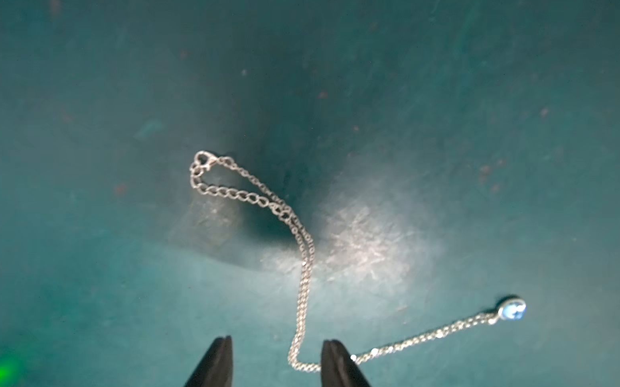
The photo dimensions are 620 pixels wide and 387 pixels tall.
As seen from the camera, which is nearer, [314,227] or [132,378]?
[314,227]

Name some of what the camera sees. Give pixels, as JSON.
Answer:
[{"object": "chain", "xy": [307, 257]}]

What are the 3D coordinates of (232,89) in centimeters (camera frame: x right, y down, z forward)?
(-2.8, -3.4, 9.4)

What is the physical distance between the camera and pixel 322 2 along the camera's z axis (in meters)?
0.087

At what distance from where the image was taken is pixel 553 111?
0.344 ft

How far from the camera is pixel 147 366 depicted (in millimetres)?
136

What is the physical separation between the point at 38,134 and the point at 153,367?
121 millimetres

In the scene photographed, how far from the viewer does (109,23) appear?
0.084 metres

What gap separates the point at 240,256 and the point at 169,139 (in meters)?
0.054

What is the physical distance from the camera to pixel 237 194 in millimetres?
106

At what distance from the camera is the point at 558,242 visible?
123mm

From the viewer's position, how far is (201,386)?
6.8 centimetres

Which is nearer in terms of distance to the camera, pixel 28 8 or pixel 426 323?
pixel 28 8

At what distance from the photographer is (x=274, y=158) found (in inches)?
4.04

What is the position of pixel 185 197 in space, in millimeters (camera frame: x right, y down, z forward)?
(-52, 2, 105)

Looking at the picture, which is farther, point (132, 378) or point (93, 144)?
point (132, 378)

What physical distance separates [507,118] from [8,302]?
235 mm

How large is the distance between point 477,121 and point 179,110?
0.352 feet
